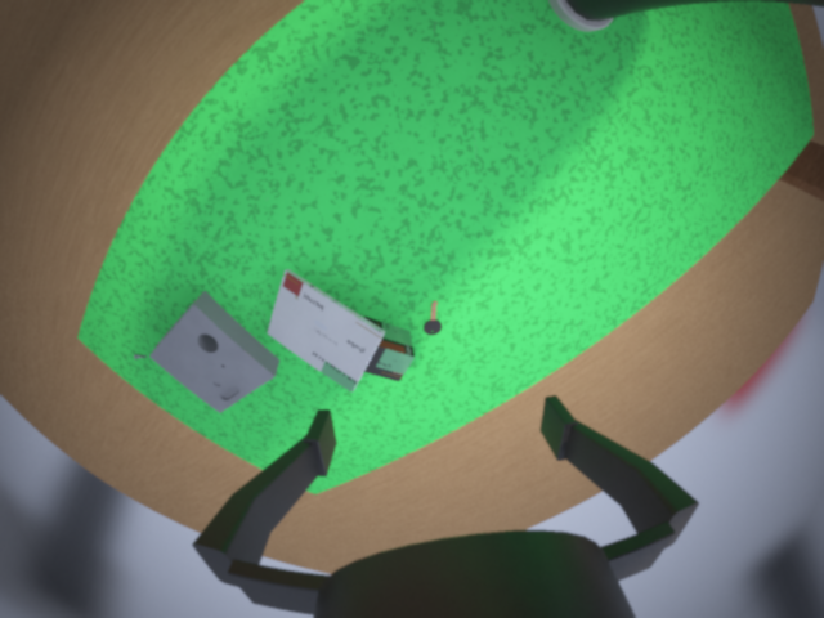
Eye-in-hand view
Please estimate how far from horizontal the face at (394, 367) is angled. Around 0 degrees.
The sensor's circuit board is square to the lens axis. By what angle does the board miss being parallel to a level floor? Around 33 degrees.
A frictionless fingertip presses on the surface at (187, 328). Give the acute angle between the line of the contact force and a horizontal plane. Around 90 degrees.
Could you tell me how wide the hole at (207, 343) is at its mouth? Around 3 centimetres.
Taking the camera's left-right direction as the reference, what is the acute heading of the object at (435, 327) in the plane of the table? Around 78 degrees.
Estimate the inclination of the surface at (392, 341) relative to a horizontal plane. Around 90 degrees.
